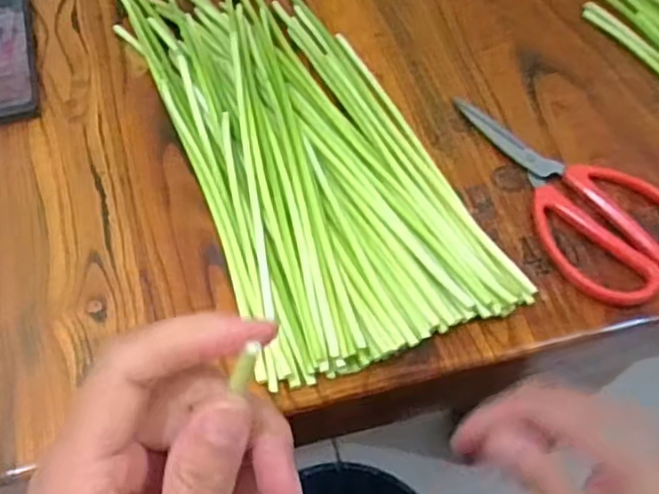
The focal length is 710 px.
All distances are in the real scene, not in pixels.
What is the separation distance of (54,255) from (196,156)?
0.12 metres

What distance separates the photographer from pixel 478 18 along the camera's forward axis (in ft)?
1.97

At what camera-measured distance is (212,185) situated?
0.47 metres

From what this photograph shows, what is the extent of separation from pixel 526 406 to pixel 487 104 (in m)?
0.27

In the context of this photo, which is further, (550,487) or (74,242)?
(74,242)

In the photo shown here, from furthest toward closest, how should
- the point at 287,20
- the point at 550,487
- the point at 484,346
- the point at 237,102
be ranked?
1. the point at 287,20
2. the point at 237,102
3. the point at 484,346
4. the point at 550,487

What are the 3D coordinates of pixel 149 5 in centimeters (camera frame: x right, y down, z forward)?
(-14.6, -19.6, 55.6)

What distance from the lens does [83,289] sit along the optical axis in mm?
430

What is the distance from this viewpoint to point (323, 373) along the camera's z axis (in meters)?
0.41

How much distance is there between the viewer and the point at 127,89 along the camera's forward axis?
1.718ft

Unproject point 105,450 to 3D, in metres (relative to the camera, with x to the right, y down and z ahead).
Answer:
(-0.060, 0.054, 0.185)

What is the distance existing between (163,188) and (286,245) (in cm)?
10.4

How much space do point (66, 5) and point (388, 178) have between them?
1.025ft

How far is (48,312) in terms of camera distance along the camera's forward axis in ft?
1.38

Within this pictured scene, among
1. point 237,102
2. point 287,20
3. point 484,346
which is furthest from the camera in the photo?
point 287,20

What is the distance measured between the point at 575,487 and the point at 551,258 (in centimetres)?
18.0

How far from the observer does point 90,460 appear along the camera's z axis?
18.4 cm

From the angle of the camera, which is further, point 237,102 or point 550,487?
point 237,102

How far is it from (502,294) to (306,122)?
6.88 inches

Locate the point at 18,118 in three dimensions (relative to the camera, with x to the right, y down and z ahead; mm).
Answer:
(-227, -94, 496)

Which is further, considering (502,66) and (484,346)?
(502,66)

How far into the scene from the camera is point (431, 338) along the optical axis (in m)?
0.43

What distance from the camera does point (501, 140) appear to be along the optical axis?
521 millimetres
